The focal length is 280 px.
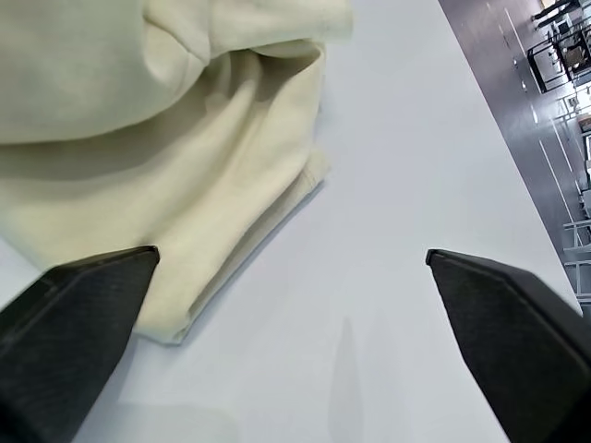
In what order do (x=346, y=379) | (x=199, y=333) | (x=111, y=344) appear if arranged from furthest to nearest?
(x=346, y=379)
(x=199, y=333)
(x=111, y=344)

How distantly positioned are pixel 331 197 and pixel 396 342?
3.37 inches

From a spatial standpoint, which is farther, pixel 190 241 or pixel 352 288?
pixel 352 288

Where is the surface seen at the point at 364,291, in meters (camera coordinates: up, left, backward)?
(-0.029, -0.037, -0.147)

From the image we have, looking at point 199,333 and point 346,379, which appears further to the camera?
point 346,379

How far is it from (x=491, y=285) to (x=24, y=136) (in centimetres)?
12.9

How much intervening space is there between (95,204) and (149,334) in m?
0.04

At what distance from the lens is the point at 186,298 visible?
0.305 ft

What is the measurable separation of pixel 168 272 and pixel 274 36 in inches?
4.51

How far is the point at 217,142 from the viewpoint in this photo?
11.0 cm

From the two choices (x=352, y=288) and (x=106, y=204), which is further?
(x=352, y=288)

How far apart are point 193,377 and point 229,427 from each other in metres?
0.02

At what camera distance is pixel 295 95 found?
13.4cm

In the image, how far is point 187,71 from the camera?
0.331ft

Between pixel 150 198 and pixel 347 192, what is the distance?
0.331ft

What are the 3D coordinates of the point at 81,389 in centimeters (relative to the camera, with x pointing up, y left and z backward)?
(-3.5, 4.9, -6.4)

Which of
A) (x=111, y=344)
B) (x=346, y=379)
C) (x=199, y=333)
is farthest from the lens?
(x=346, y=379)

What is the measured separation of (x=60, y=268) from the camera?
0.07m

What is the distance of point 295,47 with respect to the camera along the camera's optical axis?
0.14 meters

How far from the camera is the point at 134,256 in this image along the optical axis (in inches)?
3.06

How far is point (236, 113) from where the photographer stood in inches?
4.62

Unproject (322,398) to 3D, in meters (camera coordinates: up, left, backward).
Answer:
(-0.067, -0.012, -0.117)

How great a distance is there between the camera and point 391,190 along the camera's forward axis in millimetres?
185
